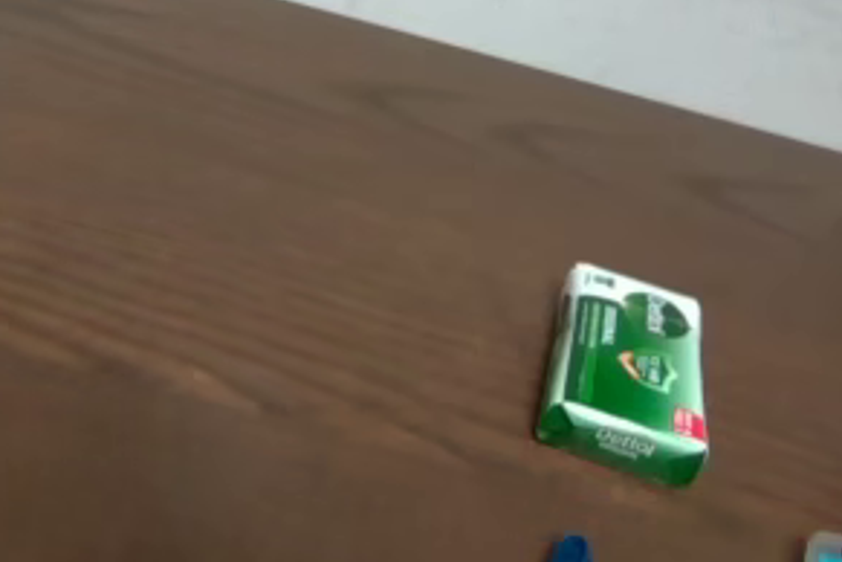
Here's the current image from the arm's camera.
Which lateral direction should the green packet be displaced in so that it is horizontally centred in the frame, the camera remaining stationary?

left

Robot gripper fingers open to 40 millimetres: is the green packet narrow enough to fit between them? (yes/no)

No

